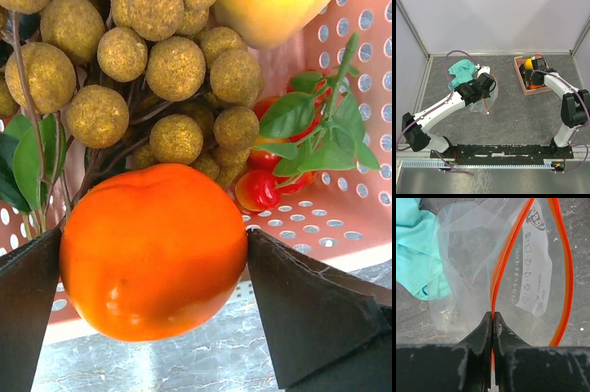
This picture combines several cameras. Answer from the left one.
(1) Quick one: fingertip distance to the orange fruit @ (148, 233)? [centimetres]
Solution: 4 cm.
